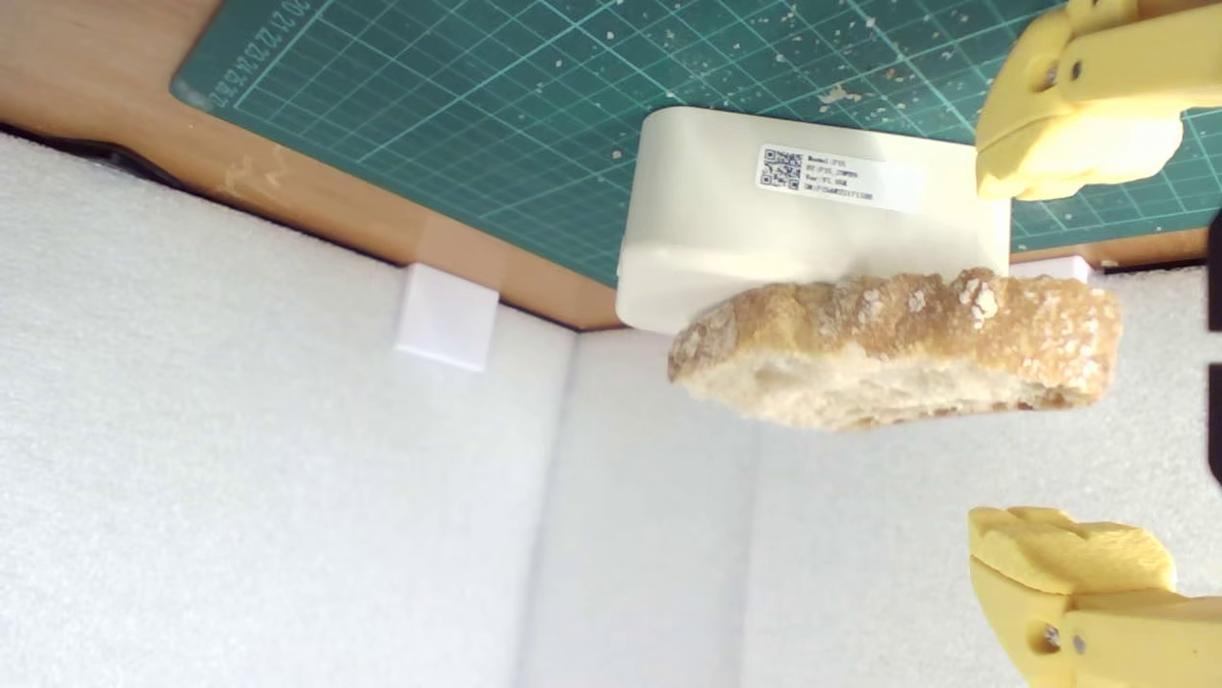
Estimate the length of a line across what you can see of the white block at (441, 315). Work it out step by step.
Physical size ≈ 8.1 cm
Edges: (401, 305), (493, 328)
Size in the image = sqrt((493 - 401)^2 + (328 - 305)^2) = 95 px
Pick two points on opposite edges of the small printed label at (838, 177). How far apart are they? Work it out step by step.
Physical size ≈ 6.2 cm
Edges: (758, 165), (922, 191)
Size in the image = sqrt((922 - 758)^2 + (191 - 165)^2) = 166 px
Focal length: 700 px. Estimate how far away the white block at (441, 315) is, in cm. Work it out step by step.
Depth = focal length * physical size / size in the image = 700 * 8.1 / 95 = 59.7 cm
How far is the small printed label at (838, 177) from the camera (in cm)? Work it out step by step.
Depth = focal length * physical size / size in the image = 700 * 6.2 / 166 = 26.1 cm
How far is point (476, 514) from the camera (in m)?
0.604
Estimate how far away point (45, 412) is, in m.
0.418
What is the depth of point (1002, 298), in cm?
22.0
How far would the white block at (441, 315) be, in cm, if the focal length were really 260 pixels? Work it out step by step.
Depth = focal length * physical size / size in the image = 260 * 8.1 / 95 = 22.2 cm
